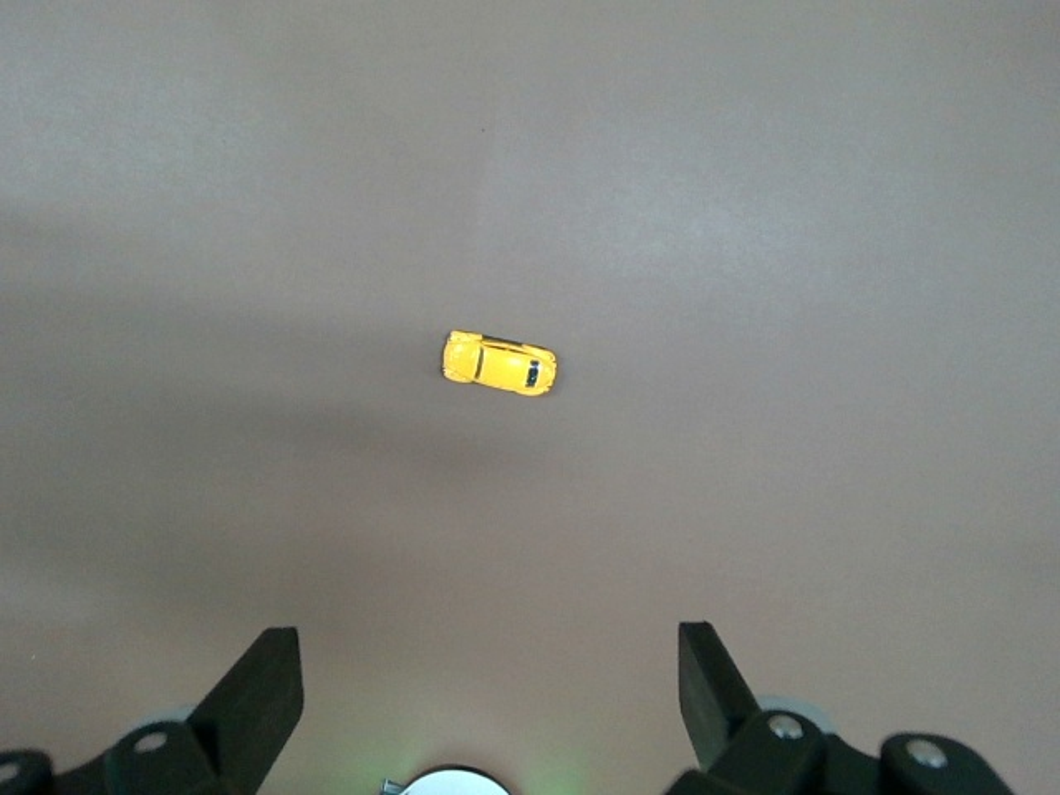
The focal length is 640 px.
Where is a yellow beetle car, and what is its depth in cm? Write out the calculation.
Position in the image: (520, 368)
Endpoints: (443, 352), (555, 375)
Apparent span = sqrt((555 - 443)^2 + (375 - 352)^2) = 114 px
Physical span ≈ 10.5 cm
Depth = focal length * physical span / apparent span = 640 * 10.5 / 114 = 58.9 cm
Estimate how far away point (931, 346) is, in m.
0.589
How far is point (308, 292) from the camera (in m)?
0.621
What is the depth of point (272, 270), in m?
0.619
